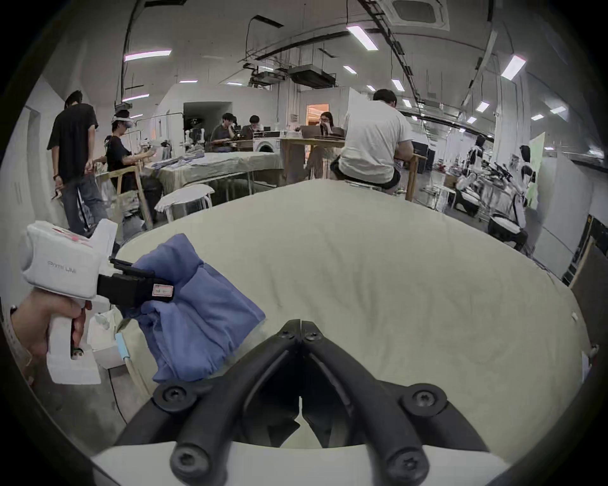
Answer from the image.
- If you measured straight from point (x=279, y=161) to point (x=308, y=94) with a ruler, what would you get? I need it in centimeters. Just the number.
= 657
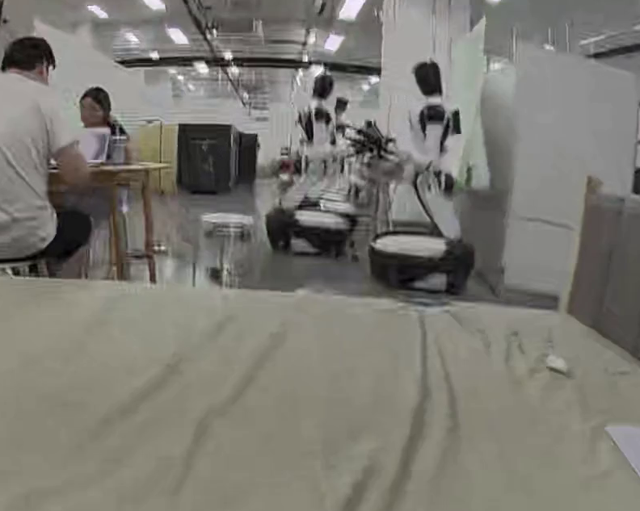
- If you measured straight from point (x=64, y=23) to point (x=247, y=33) with a ruler, what would you get? I need it in centimeters. Just the number.
= 328
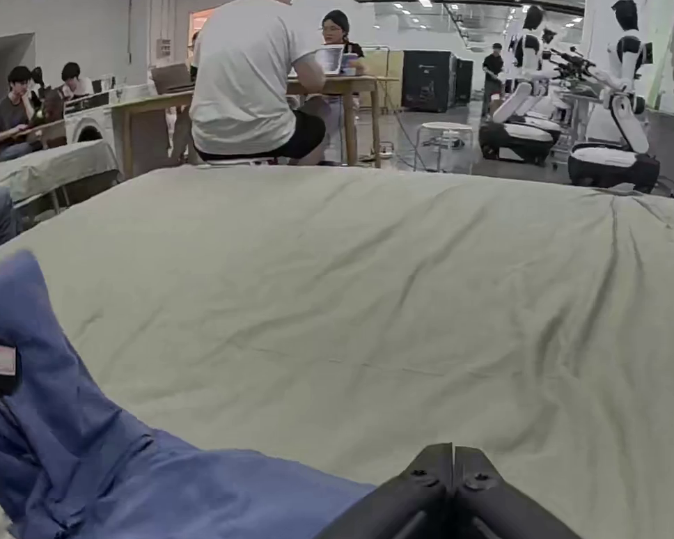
- If you measured straight from point (x=668, y=145) to point (x=189, y=388) with a ruler, what would you get? I need it in centimeters. Just the number.
= 373
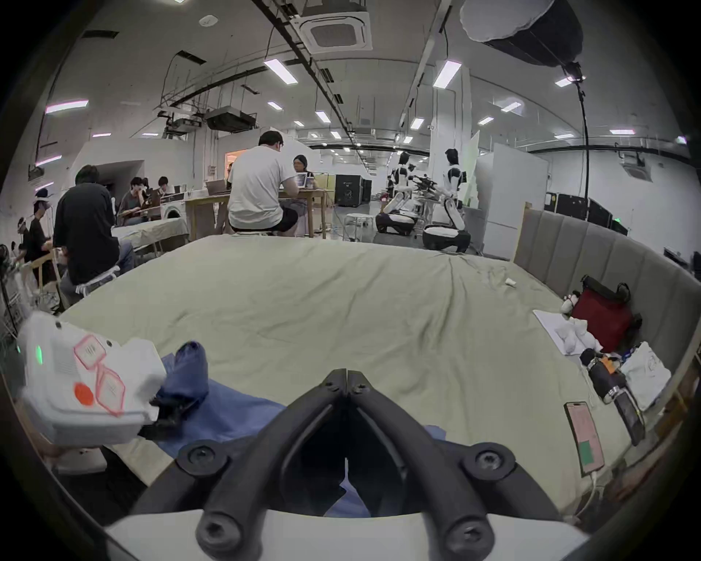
- If you measured straight from point (x=213, y=190) to point (x=467, y=132) with a ruler, what would you get? I need it in centimeters. Just the number.
= 612
